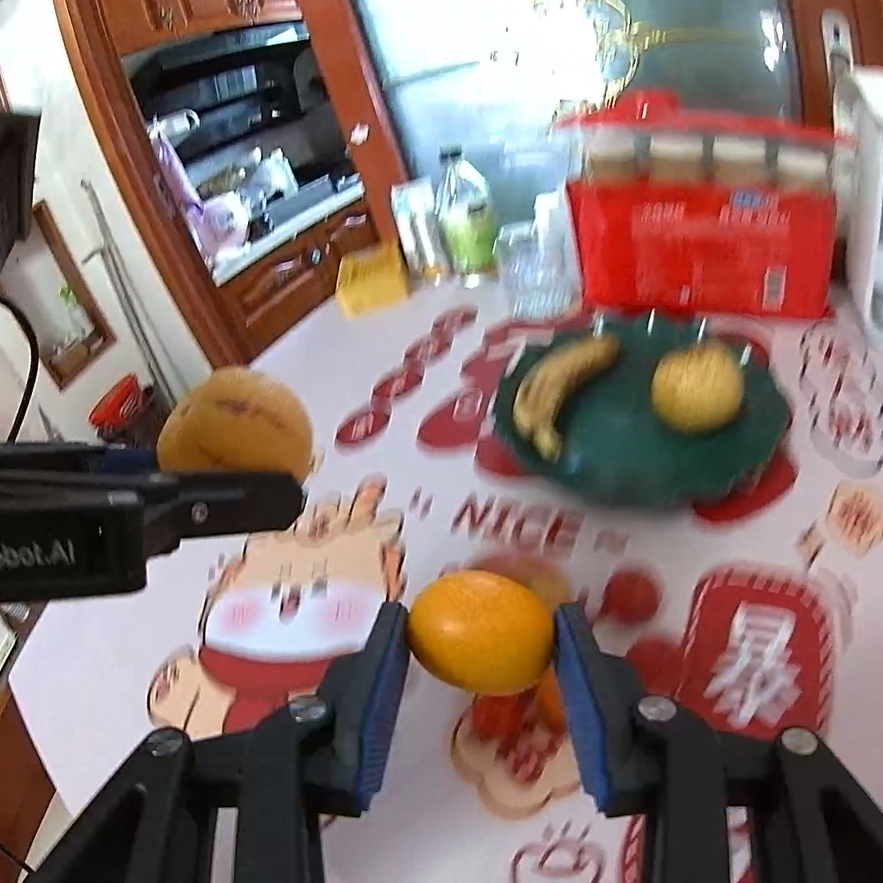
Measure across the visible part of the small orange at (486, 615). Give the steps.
Physical span ≈ 2.9 cm
Endpoints: (462, 688), (500, 575)
Apparent span = sqrt((500 - 462)^2 + (688 - 575)^2) = 119 px
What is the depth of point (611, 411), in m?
0.377
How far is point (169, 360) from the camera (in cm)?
133.3
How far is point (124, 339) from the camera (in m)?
1.229
